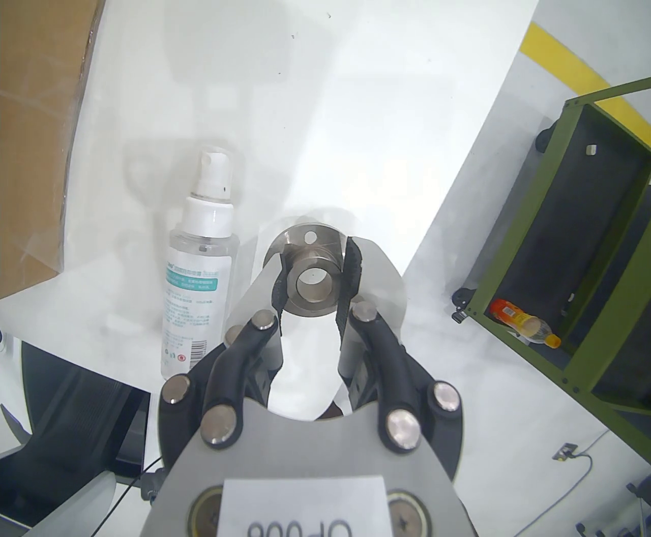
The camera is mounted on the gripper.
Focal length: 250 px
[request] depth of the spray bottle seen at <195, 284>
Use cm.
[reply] Maybe 13.4 cm.
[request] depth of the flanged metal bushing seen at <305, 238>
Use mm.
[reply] About 129 mm from the camera.
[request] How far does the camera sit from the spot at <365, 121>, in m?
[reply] It's 0.142 m away.
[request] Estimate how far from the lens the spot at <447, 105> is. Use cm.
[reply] It's 13.9 cm away.
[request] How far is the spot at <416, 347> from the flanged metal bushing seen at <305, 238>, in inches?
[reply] Estimated: 34.9 in.
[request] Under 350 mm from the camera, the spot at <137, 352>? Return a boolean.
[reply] true
